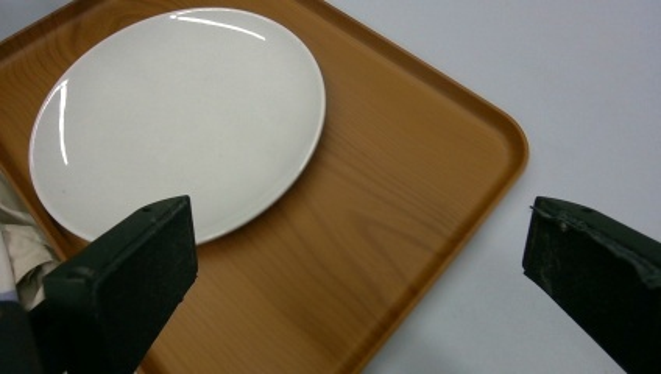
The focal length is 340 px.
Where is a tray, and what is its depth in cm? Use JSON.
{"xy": [406, 179], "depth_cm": 22.3}
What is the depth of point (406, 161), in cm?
22.9
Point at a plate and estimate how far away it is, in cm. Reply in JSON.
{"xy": [186, 109], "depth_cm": 25.4}
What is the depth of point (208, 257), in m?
0.207
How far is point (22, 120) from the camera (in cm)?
26.3
